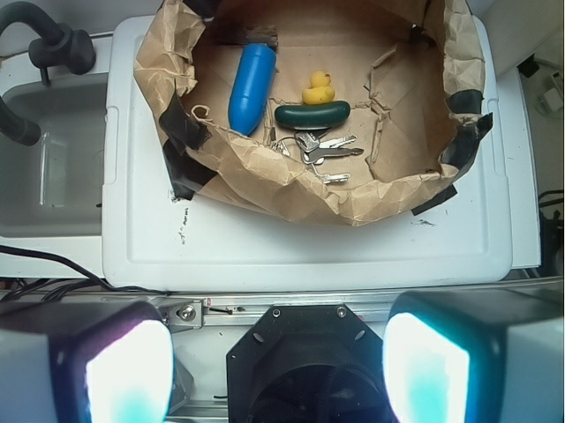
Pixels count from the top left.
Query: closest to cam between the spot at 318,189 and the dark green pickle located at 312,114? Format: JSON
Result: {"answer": "spot at 318,189"}
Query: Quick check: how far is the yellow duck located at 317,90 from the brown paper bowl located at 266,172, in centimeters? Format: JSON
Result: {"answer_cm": 14.1}
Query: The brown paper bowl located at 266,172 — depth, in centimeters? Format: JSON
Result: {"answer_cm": 17.9}
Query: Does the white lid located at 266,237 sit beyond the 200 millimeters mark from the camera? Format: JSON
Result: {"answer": true}
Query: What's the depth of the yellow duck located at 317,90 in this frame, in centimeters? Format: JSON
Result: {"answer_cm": 27.3}
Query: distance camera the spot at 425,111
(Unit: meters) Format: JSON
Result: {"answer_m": 0.283}
